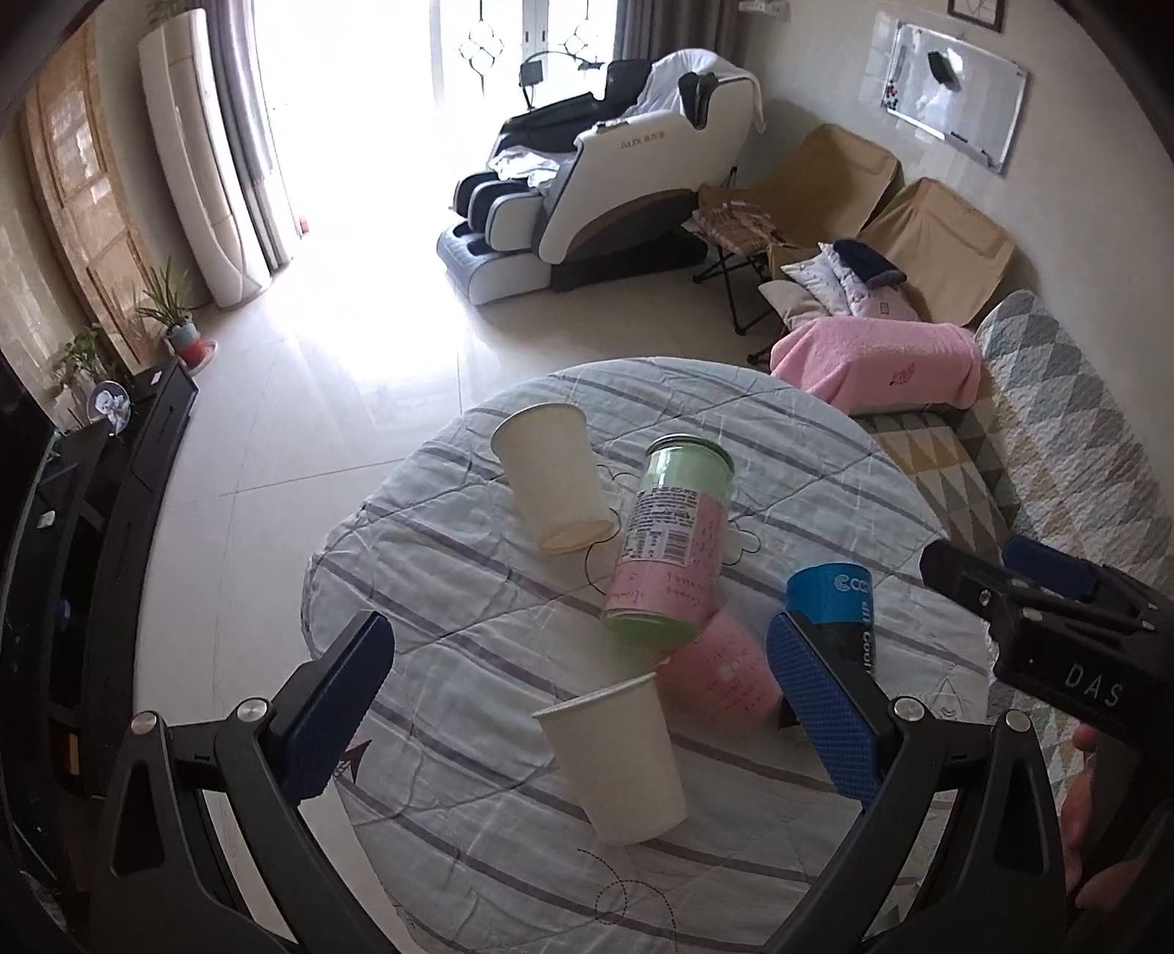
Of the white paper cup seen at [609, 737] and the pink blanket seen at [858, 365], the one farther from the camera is the pink blanket.
